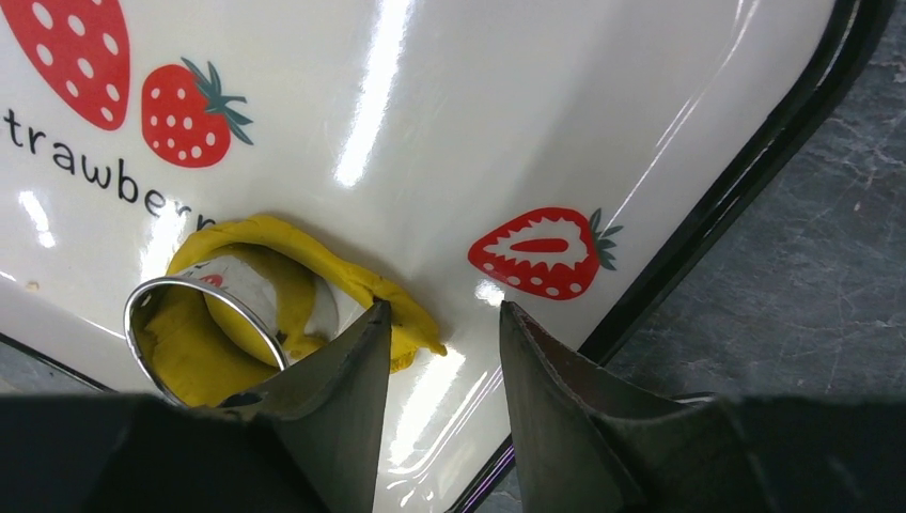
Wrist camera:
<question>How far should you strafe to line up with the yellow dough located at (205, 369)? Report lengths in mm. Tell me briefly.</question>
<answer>Best guess: 90mm to the left.</answer>
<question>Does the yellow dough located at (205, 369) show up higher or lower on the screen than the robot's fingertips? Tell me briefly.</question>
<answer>The yellow dough located at (205, 369) is lower in the 2D image.</answer>
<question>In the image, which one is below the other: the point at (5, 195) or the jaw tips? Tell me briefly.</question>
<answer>The jaw tips appear below the point at (5, 195) in the image.</answer>
